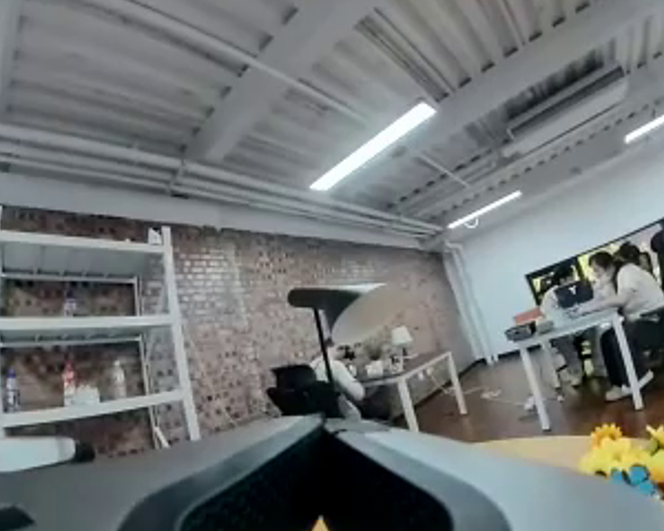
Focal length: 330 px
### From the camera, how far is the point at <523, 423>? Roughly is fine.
247 cm.

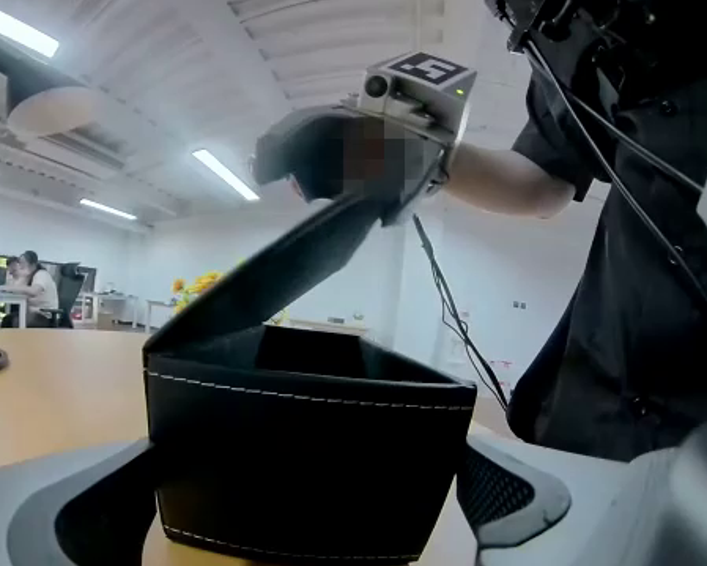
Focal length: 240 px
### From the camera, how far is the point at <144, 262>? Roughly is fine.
360 cm.

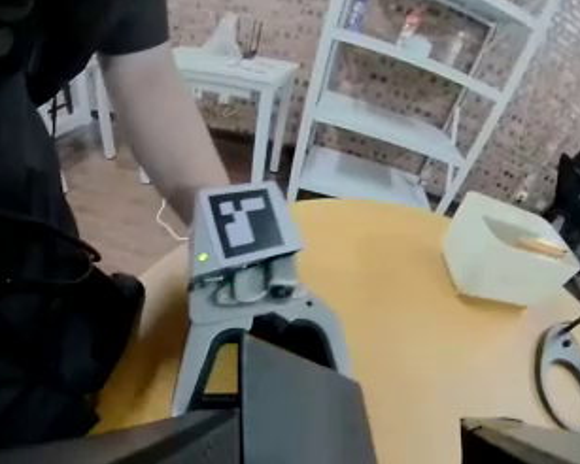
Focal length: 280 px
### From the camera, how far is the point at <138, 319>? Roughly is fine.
31 cm.

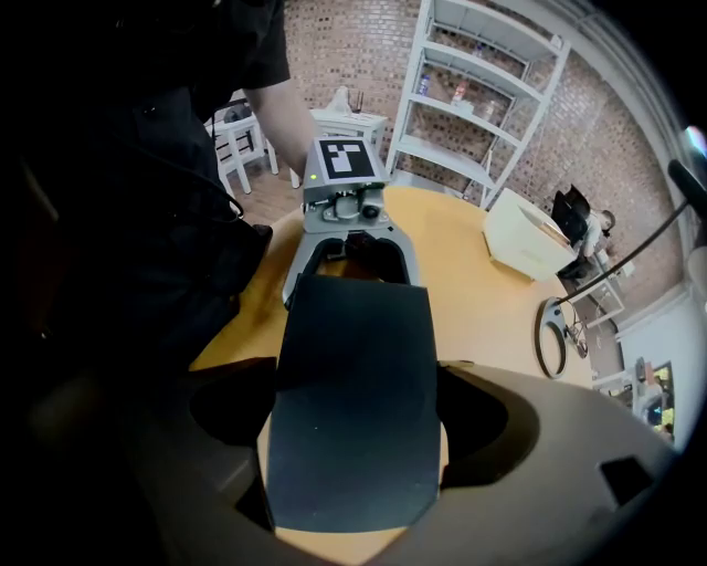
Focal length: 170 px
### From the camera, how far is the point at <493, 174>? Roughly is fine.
145 cm.

